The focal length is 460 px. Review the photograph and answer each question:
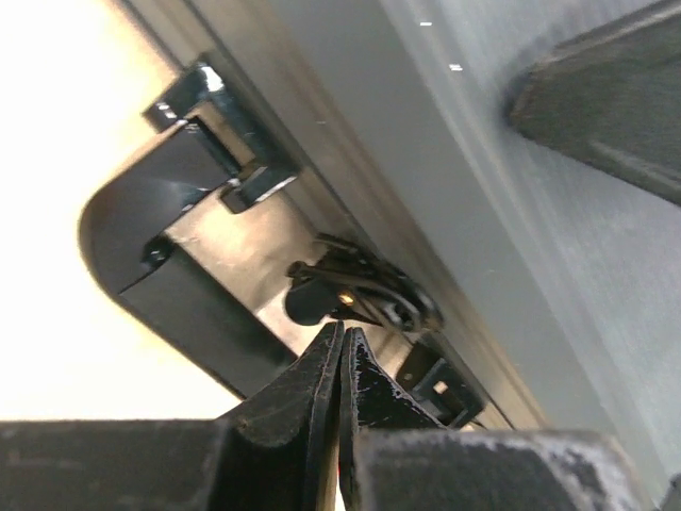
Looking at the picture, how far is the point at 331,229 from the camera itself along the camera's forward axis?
143 mm

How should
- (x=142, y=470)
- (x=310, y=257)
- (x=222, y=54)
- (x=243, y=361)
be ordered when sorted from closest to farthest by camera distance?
(x=142, y=470), (x=222, y=54), (x=243, y=361), (x=310, y=257)

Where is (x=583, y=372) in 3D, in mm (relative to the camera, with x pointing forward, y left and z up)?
(115, -63, -30)

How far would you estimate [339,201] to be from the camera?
0.118 m

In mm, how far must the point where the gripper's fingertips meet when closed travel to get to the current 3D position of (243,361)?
37

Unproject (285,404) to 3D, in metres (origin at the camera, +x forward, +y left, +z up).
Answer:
(0.083, 0.010, -0.027)

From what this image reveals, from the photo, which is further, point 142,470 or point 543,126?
point 543,126

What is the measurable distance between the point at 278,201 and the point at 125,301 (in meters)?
0.061

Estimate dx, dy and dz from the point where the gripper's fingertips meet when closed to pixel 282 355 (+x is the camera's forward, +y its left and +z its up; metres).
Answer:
(0.014, 0.022, -0.010)

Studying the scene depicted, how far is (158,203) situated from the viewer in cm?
12.5

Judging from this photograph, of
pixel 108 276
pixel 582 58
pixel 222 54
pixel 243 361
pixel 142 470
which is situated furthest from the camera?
pixel 243 361

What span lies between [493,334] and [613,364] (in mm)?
42

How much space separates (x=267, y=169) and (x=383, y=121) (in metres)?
0.051

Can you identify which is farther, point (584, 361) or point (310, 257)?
point (310, 257)

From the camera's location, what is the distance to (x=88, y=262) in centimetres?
13.4

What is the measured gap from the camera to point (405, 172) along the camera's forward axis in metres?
0.085

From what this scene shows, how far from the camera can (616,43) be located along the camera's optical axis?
0.214 feet

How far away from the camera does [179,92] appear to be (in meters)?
0.110

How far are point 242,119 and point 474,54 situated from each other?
0.062m

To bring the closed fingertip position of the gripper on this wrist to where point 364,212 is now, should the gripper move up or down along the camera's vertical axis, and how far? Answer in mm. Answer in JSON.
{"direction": "up", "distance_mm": 35}

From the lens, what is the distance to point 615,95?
6.7 cm

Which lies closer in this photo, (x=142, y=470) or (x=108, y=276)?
(x=142, y=470)

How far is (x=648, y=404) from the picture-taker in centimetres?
13.6

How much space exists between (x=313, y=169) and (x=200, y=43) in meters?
0.038

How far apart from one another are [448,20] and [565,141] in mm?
28

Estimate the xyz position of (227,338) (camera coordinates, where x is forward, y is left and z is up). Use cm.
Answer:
(15.2, 3.7, -2.7)

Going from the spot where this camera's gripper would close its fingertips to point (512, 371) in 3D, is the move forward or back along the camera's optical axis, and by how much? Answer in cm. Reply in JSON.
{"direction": "back", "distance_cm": 3.0}
